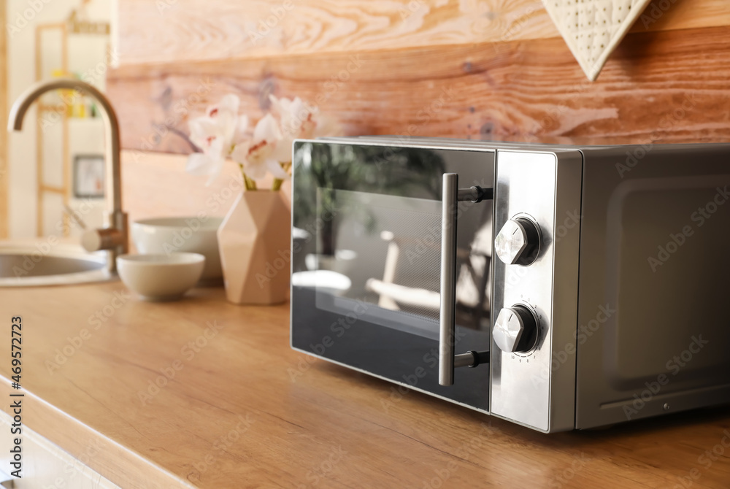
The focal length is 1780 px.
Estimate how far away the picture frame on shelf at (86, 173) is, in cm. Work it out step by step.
Endpoints: (88, 154), (88, 198)
Physical size ≈ 18.2 cm
Size in pixels = 198 - 154 = 44 px
Depth = focal length × physical size / size in pixels = 1780 × 18.2 / 44 = 736.3 cm
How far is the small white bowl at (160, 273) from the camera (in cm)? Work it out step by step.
Endpoints: (117, 270), (204, 266)
Physical size ≈ 12.2 cm
Size in pixels = √((204 - 117)² + (270 - 266)²) = 87 px
Depth = focal length × physical size / size in pixels = 1780 × 12.2 / 87 = 249.6 cm
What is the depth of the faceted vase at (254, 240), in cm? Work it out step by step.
Endpoints: (254, 190), (254, 304)
Physical size ≈ 16.0 cm
Size in pixels = 304 - 190 = 114 px
Depth = focal length × physical size / size in pixels = 1780 × 16.0 / 114 = 249.8 cm
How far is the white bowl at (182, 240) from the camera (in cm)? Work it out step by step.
Endpoints: (136, 250), (219, 250)
Physical size ≈ 12.3 cm
Size in pixels = 219 - 136 = 83 px
Depth = focal length × physical size / size in pixels = 1780 × 12.3 / 83 = 263.8 cm
